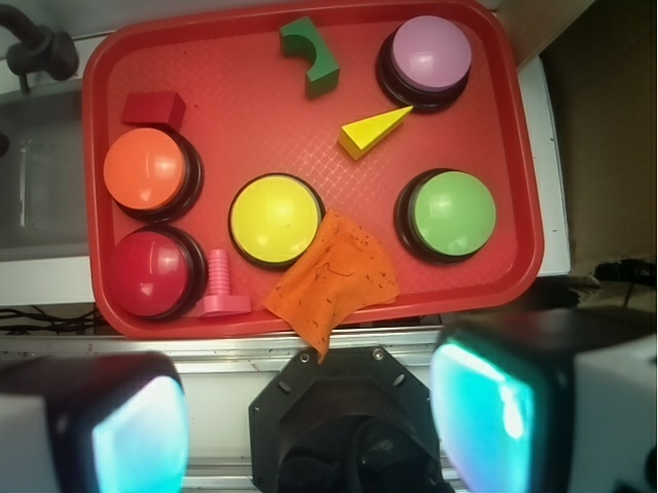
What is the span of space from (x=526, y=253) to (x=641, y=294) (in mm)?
106

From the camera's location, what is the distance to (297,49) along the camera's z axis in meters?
0.317

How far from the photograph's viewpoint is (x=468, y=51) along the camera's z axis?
0.291 meters

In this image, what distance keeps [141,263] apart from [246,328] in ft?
0.334

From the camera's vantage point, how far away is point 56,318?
312mm

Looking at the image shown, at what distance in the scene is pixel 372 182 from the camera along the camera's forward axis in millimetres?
317

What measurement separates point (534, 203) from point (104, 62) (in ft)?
1.438

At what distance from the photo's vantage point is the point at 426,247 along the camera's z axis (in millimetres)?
288

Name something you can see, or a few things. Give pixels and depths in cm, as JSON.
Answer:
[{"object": "red tray", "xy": [247, 113], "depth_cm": 32.3}, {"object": "yellow button", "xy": [272, 218], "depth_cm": 28.2}, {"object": "small yellow wedge block", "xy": [374, 130], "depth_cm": 28.5}]

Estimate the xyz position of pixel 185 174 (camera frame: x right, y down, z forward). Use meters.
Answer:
(-0.111, -0.068, 0.294)

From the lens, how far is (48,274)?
311 millimetres

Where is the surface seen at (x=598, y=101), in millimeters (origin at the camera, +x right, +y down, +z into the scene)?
(263, -138, 283)

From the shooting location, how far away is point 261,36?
328 mm

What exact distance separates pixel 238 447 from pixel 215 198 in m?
0.226

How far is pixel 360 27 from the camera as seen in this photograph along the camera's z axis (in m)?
0.328
